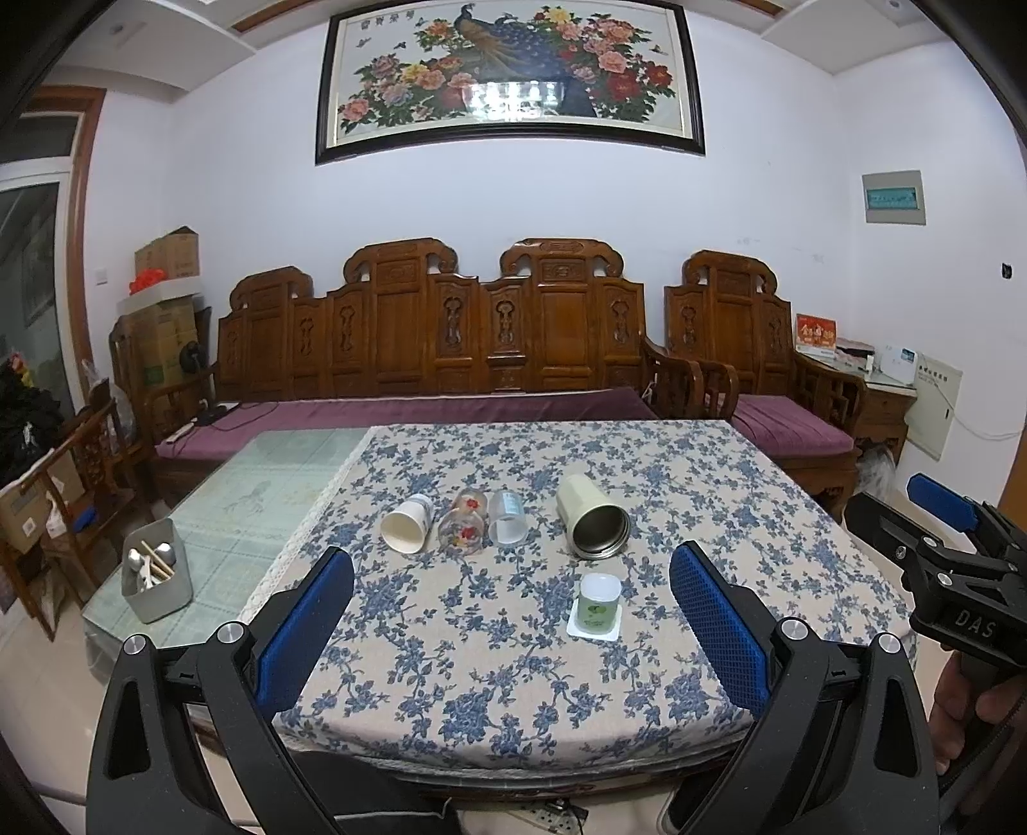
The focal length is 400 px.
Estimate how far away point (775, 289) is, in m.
1.512
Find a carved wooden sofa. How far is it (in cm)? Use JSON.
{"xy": [449, 359], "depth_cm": 163.4}
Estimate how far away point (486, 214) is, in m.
1.505
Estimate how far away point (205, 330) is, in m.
1.650
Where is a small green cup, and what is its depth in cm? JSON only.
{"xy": [600, 600], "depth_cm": 40.0}
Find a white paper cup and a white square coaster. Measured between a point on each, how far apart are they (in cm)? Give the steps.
White paper cup: at (406, 524), depth ≈ 55.4 cm
White square coaster: at (594, 631), depth ≈ 42.1 cm
Gap across the image ≈ 27.2 cm
Depth gap = 55.4 − 42.1 = 13.3 cm
Straight-line distance = √(gap across the image² + depth gap²) = √(27.2² + 13.3²) = 30.3 cm
